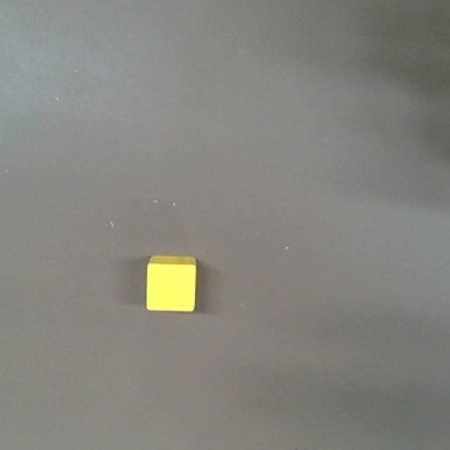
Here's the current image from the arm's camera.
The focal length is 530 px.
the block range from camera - 54 cm.
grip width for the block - 5 cm.
